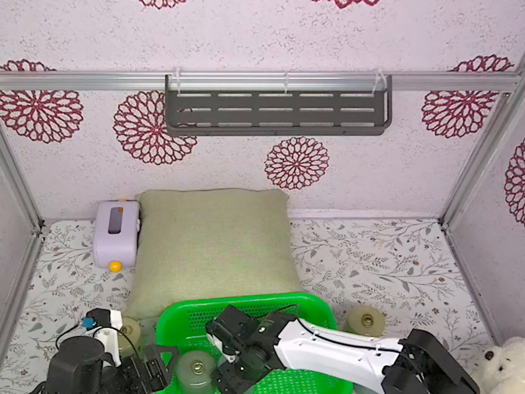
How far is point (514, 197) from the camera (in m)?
1.017
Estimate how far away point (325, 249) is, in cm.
118.4
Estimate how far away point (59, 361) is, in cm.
52.9
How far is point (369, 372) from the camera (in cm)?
53.3
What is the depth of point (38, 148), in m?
1.096
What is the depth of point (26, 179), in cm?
117.1
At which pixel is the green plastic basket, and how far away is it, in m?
(180, 322), 0.938 m
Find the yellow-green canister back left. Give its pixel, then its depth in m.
(131, 331), 0.906 m
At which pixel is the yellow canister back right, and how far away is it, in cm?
(365, 320), 92.2 cm
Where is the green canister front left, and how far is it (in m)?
(195, 370), 0.848 m
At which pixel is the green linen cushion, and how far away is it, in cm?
(215, 242), 103.9 cm
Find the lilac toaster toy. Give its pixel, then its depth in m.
(117, 224), 1.098 m
